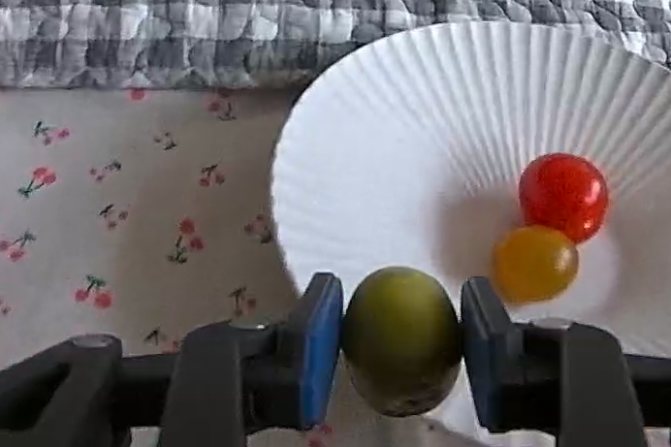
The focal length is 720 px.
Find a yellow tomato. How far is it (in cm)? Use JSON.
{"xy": [535, 265], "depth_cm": 25.2}
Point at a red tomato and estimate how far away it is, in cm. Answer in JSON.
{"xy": [563, 195], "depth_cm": 26.7}
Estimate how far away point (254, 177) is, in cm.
29.5
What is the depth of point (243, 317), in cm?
24.6
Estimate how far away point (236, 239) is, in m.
0.27
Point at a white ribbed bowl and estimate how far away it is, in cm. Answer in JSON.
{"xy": [413, 111], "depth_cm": 30.3}
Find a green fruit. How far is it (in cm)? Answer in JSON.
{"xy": [399, 337], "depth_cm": 12.8}
